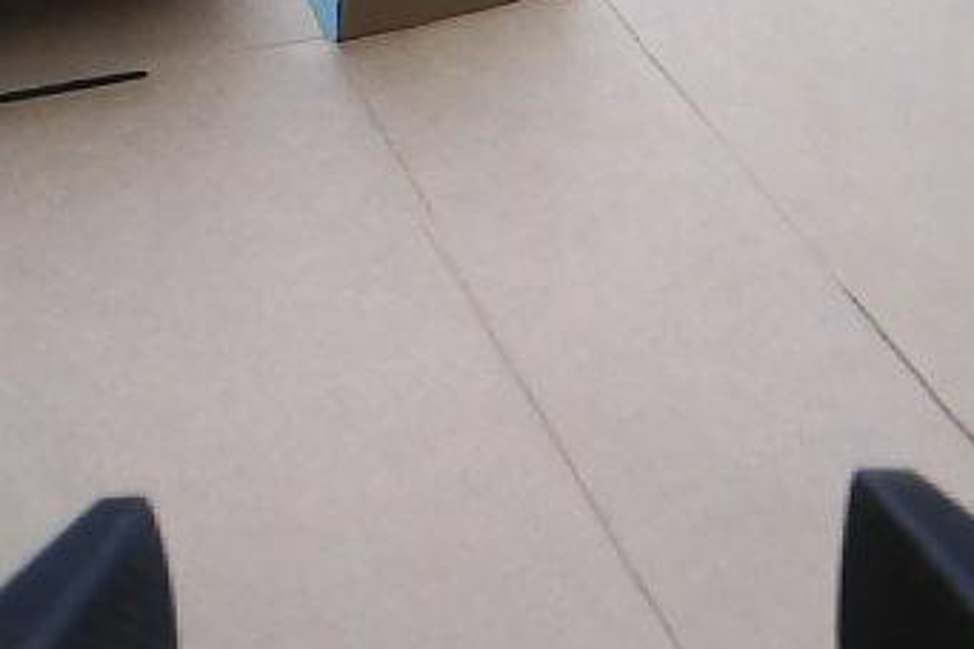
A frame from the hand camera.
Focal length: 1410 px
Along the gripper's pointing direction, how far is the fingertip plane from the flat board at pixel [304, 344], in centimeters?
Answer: 23.6 cm
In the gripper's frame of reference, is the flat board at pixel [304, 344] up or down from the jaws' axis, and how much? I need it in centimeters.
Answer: 9.2 cm down
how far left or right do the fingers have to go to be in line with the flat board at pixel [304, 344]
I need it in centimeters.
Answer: 4.9 cm left
